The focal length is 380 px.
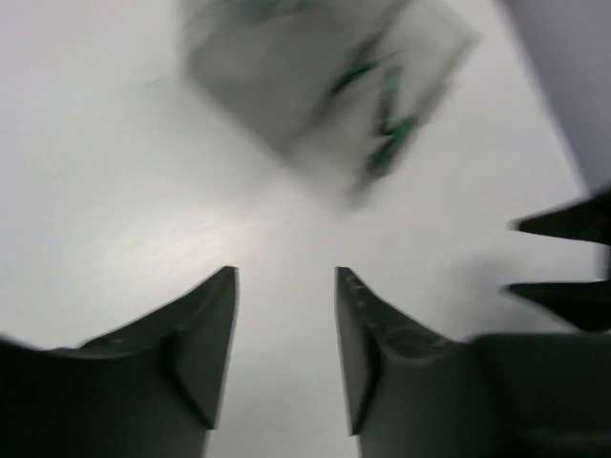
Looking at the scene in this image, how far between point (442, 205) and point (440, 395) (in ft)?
1.616

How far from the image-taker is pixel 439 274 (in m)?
0.479

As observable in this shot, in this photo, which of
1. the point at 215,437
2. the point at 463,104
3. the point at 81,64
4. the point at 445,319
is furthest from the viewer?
the point at 463,104

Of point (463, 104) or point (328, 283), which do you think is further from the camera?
point (463, 104)

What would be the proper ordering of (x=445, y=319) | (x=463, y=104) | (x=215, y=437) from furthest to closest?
(x=463, y=104)
(x=445, y=319)
(x=215, y=437)

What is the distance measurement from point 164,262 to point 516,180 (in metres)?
0.499

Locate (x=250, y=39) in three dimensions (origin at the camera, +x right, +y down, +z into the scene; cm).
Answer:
(-5.7, -23.1, 44.6)

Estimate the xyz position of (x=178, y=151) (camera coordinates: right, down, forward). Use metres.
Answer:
(-0.136, -0.092, 0.423)

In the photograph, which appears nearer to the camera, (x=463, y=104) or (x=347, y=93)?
(x=347, y=93)

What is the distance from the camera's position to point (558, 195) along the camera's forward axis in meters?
0.564

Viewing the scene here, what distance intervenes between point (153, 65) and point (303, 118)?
7.32 inches

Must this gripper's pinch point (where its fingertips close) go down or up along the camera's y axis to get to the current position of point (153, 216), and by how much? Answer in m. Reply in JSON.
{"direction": "up", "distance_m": 0.034}

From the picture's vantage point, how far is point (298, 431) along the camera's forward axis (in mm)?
395

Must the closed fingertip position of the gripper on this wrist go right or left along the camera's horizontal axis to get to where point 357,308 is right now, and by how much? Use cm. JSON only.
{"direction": "right", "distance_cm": 2.1}

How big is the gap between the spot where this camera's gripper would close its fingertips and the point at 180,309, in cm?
5.8

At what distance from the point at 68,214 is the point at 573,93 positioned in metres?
0.773

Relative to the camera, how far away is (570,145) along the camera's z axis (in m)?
0.598

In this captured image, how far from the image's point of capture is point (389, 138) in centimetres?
49.7

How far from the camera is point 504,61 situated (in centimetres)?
59.2

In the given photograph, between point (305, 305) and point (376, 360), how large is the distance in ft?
1.188

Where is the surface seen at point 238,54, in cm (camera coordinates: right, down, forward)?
(-6.6, -19.6, 41.0)

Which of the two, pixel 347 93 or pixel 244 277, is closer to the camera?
pixel 244 277

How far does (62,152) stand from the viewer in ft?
1.280

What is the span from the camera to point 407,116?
51.7 centimetres

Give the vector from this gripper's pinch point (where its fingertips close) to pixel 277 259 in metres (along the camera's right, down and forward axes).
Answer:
(-0.018, 0.013, 0.278)

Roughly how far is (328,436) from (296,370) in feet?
0.257

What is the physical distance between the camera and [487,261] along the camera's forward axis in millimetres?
503
